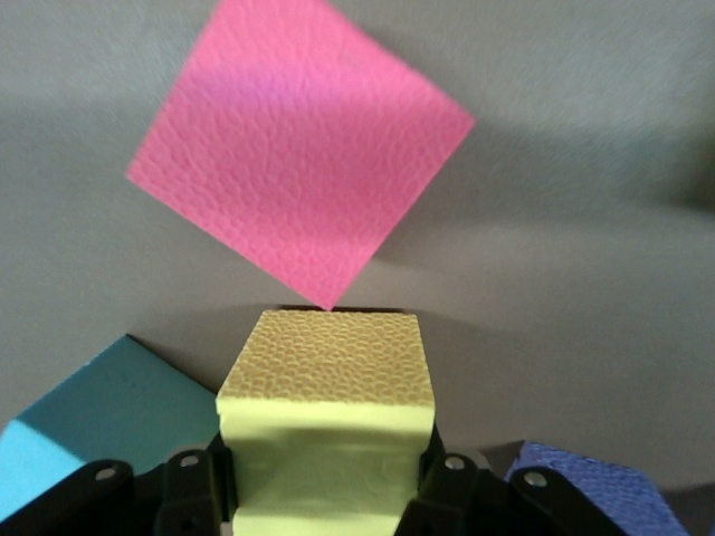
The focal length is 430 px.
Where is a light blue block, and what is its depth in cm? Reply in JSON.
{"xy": [127, 408], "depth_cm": 15.8}
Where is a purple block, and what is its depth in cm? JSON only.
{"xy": [627, 496], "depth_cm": 18.1}
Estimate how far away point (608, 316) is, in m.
0.174
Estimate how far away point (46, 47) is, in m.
0.149
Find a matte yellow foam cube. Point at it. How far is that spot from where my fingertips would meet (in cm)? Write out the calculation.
Where the fingertips would meet: at (333, 436), depth: about 16.4 cm
Matte yellow foam cube: at (326, 399), depth: about 12.2 cm
Ahead = object depth - fingertip depth = 12.2 - 16.4 = -4.2 cm
Right of the fingertips: about 0.1 cm
Down from the fingertips: about -2.7 cm
Straight-line distance = sqrt(ahead^2 + right^2 + down^2) = sqrt((-4.2)^2 + 0.1^2 + (-2.7)^2) = 5.0 cm
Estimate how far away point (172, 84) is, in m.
0.151
